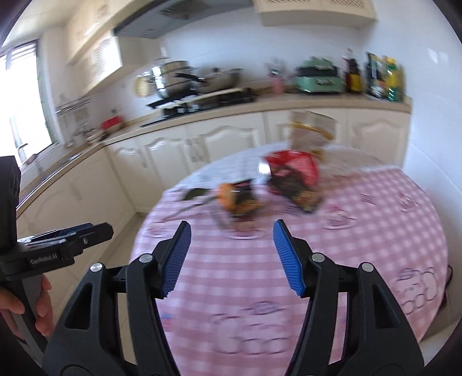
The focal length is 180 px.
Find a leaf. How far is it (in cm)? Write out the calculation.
Position in the image: (195, 192)
Endpoints: (183, 197), (207, 188)
Apparent size = √((207 − 183)² + (197 − 188)²) = 26 px
Physical size ≈ 5.5 cm
Depth = focal length × physical size ÷ apparent size = 180 × 5.5 ÷ 26 = 38.1 cm
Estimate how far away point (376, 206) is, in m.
0.226
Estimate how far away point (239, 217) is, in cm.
28.6
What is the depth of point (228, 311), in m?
0.155
